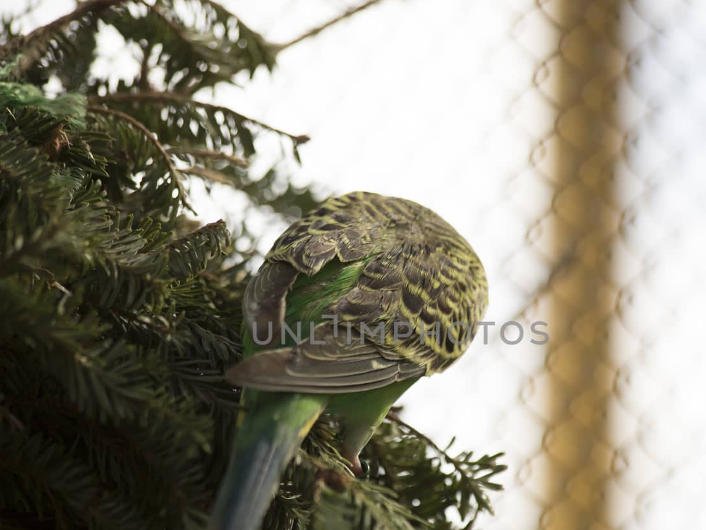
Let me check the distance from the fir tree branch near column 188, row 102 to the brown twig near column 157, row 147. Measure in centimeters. 4.5 centimetres
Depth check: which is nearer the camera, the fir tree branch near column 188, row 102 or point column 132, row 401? point column 132, row 401
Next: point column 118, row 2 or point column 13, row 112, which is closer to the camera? point column 13, row 112
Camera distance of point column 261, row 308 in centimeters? 39.2 centimetres
